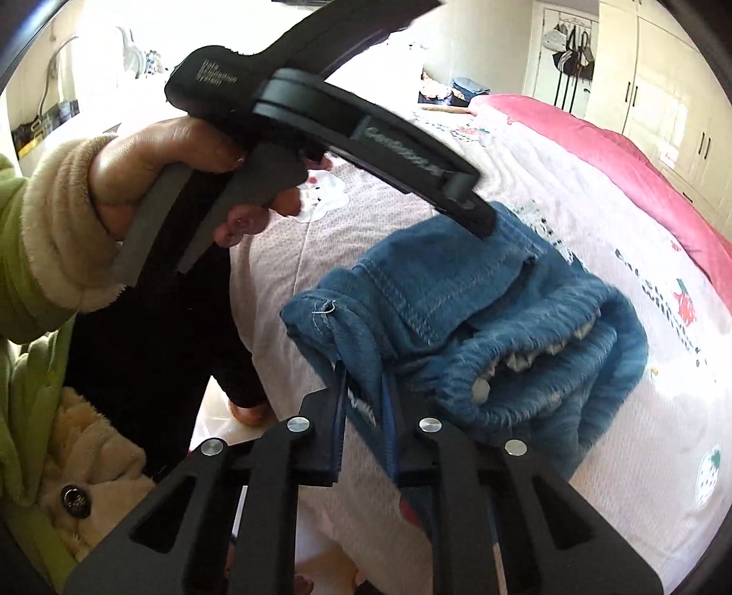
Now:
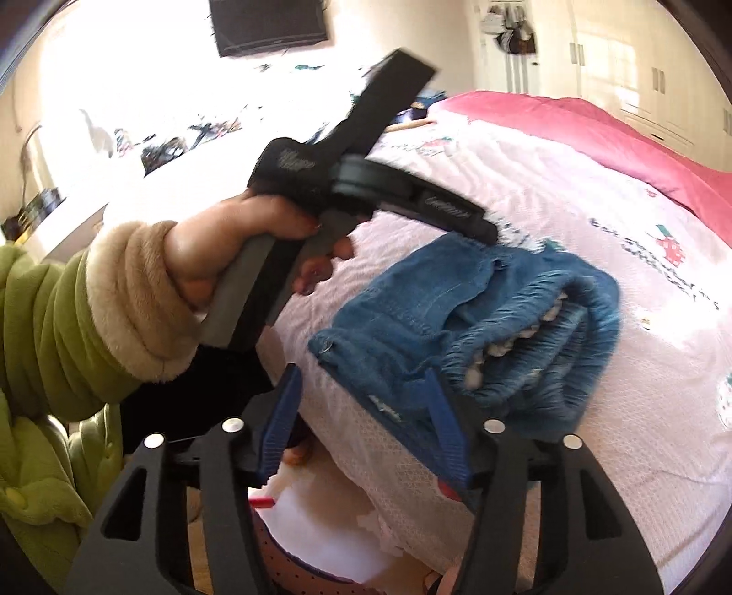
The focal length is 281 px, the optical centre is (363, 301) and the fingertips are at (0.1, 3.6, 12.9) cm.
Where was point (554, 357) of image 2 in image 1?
[576, 383]
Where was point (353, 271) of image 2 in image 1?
[356, 232]
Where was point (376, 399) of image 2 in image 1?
[351, 391]
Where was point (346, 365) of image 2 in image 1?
[329, 339]
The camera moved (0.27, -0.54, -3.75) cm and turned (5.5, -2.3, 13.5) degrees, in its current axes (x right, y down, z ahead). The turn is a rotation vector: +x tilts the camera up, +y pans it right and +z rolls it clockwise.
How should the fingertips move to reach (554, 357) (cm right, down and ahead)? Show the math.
In image 1: (576, 383)
Lens distortion: too large to triangulate
Depth ~ 13.3 cm
Right of the camera ~ 11.0 cm
Down from the camera ~ 3.2 cm
Offset = (right, down, depth) - fingertips = (11.0, 3.2, 13.3) - (0.1, 3.6, 12.9) = (10.9, -0.4, 0.4) cm
Between the fingers? no
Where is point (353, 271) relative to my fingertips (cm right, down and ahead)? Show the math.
In image 1: (356, 232)
Lens distortion: small
With the camera's turn undone = (356, 232) rotated by (-5.5, 2.3, -13.5) degrees = (355, 262)
Disparity in y = 262 - 271 = -9 px, too small to triangulate
Depth ~ 28.6 cm
Right of the camera = (x - centre x) * depth / focal length = (353 - 363) * 28.6 / 281 = -1.0 cm
Down from the camera = (y - centre y) * depth / focal length = (271 - 301) * 28.6 / 281 = -3.1 cm
Offset = (right, down, depth) - fingertips = (-1.0, -3.1, 28.6) - (0.1, 3.6, 12.9) = (-1.1, -6.7, 15.7) cm
Between the fingers? no
